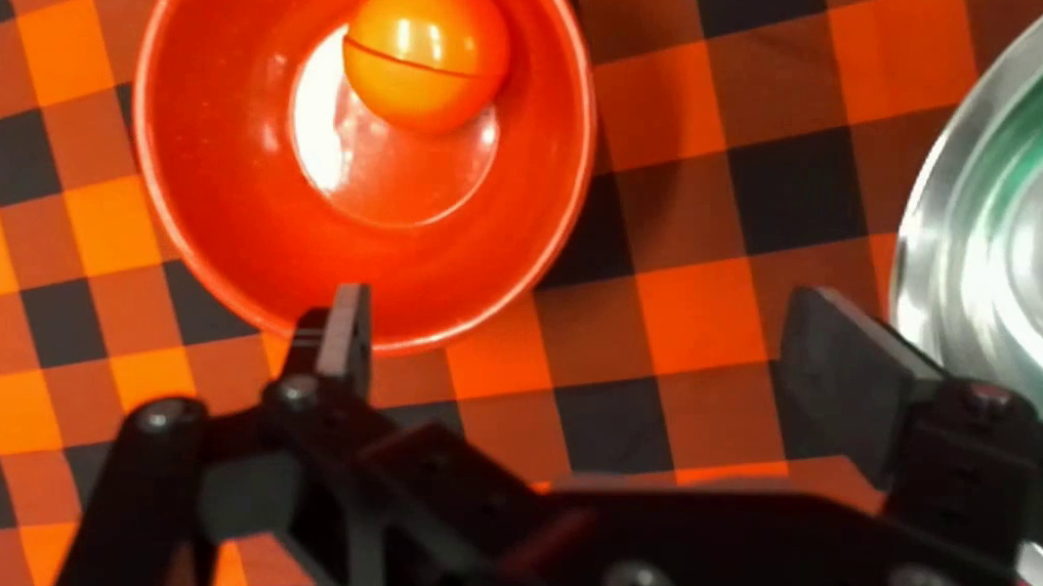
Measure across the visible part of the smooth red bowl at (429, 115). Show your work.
True size ≈ 16.0 cm
Endpoints: (138, 75), (593, 139)
Size in the image = √((593 − 138)² + (139 − 75)²) = 459 px
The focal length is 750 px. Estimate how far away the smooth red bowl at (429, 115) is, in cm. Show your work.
Depth = focal length × true size ÷ size in the image = 750 × 16.0 ÷ 459 = 26.1 cm
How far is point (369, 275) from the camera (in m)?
0.287
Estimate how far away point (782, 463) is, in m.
0.285
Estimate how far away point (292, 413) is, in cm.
11.0
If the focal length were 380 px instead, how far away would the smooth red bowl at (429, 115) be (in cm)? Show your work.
Depth = focal length × true size ÷ size in the image = 380 × 16.0 ÷ 459 = 13.2 cm
